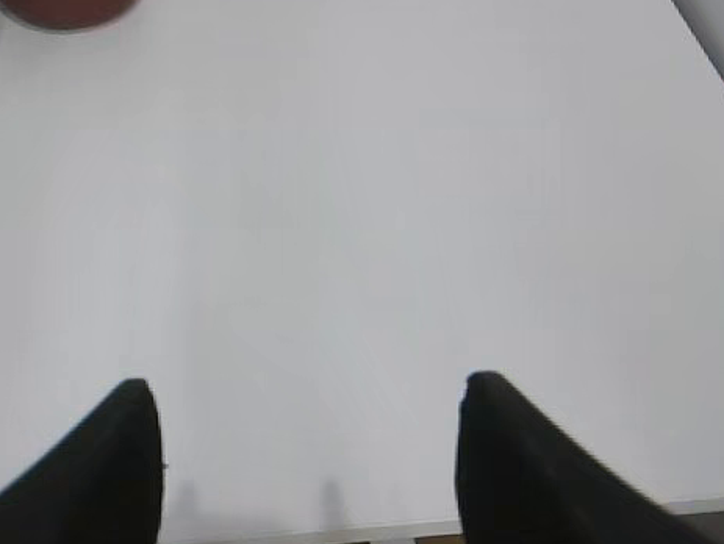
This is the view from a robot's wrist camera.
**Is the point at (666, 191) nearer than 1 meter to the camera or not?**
yes

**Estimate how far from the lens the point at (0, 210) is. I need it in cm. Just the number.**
39.9

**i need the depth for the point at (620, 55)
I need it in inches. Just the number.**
20.6

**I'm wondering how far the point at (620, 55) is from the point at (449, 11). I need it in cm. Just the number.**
11.7

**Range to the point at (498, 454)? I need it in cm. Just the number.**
10.2

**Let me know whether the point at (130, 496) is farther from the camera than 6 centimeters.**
yes

